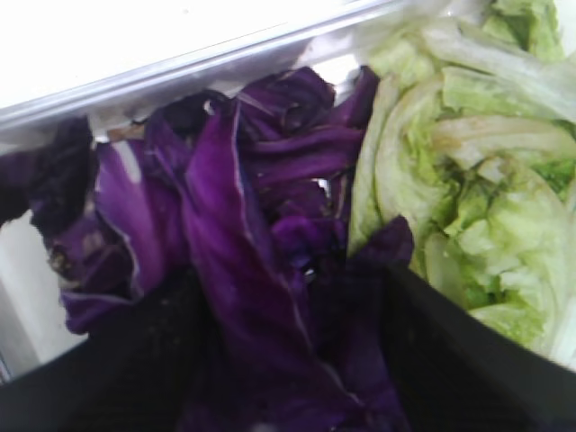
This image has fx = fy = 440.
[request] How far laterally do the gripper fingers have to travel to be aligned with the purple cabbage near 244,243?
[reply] 0.012 metres left
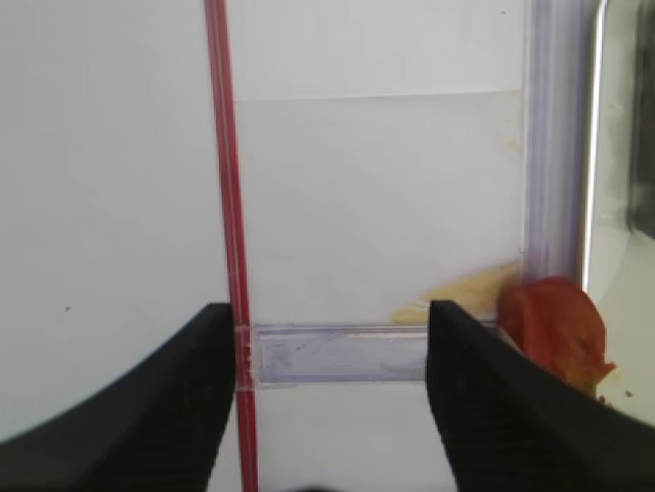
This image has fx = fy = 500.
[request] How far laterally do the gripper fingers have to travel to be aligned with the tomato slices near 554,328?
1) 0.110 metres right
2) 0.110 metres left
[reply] 1
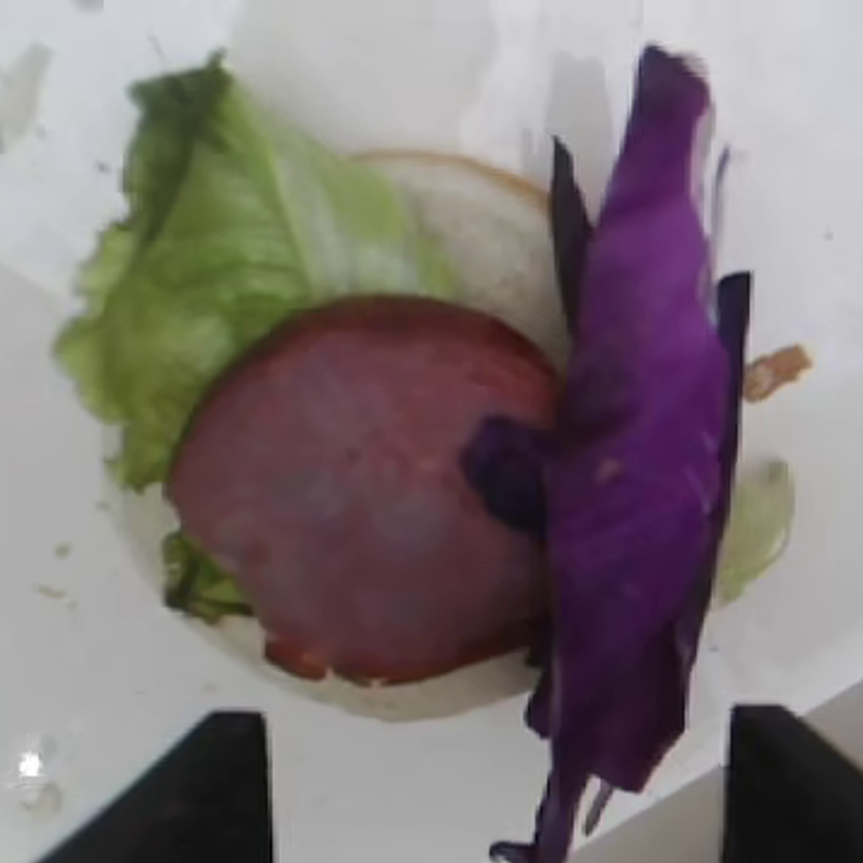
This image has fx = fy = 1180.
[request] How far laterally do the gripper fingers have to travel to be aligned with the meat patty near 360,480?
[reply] 0.019 metres left
